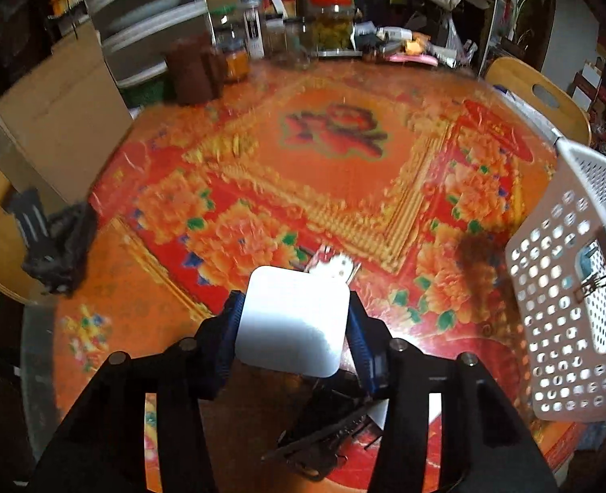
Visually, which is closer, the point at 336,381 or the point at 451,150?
the point at 336,381

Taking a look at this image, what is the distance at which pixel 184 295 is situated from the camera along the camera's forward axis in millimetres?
186

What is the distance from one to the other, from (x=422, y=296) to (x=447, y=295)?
0.95 inches

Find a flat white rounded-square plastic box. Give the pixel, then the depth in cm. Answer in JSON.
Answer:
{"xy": [294, 319], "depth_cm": 10.8}

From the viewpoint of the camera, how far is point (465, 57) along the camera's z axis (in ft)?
1.784

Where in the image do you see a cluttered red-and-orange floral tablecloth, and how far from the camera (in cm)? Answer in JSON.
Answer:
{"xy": [340, 172], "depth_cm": 24.3}

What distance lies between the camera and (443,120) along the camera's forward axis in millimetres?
295

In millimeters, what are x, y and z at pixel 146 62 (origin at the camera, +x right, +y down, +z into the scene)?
(-299, -351, 304)

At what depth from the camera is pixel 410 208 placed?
0.715 ft

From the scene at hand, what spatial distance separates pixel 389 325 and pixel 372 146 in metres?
0.198

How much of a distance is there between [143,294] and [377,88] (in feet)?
1.440

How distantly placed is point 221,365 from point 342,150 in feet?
0.815

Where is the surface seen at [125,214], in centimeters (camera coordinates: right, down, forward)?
(-20.6, -3.4, 23.2)

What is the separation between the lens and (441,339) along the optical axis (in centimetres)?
15.9

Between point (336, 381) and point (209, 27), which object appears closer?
point (336, 381)

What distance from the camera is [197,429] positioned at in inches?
1.74

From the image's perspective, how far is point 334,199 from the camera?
22.6 cm

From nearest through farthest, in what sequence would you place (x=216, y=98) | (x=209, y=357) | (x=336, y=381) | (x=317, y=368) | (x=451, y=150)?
(x=209, y=357), (x=317, y=368), (x=336, y=381), (x=451, y=150), (x=216, y=98)

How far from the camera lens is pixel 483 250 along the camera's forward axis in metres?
0.192
